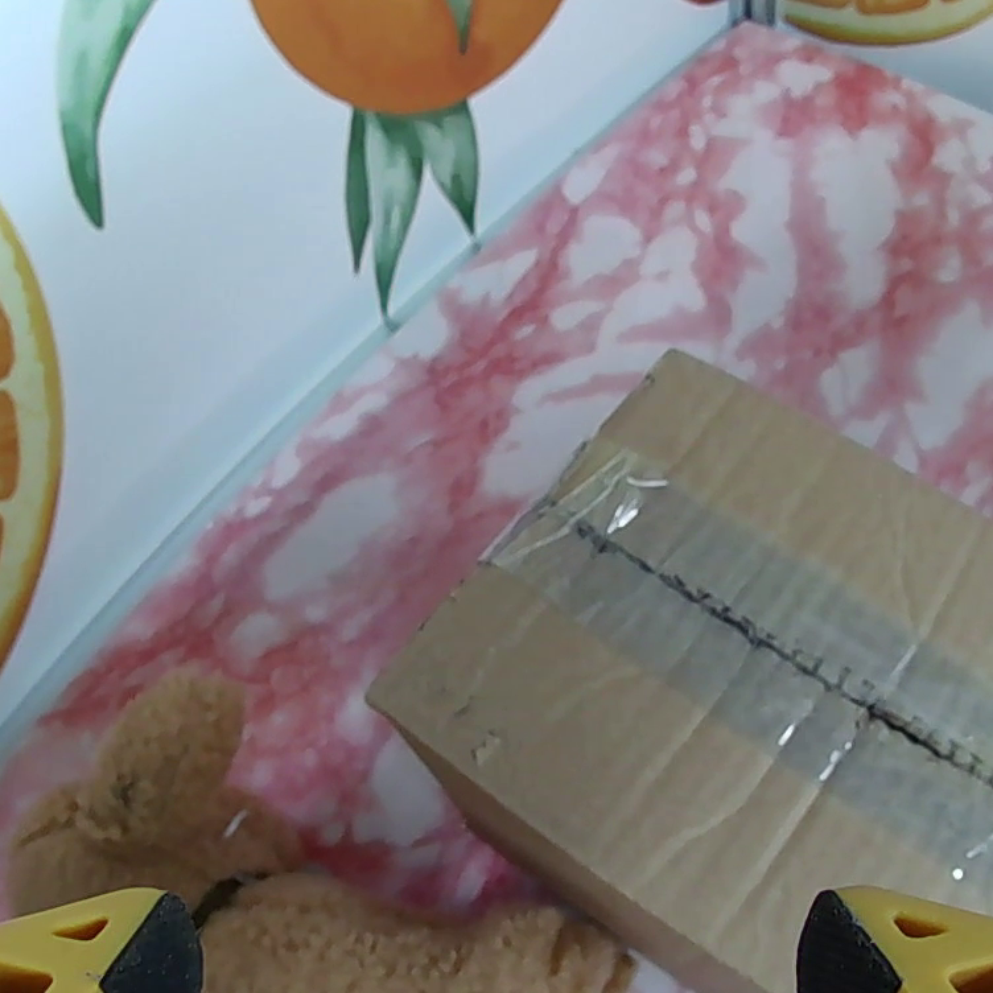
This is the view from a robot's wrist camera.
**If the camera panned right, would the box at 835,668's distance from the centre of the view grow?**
no

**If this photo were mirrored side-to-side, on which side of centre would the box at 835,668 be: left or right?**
left

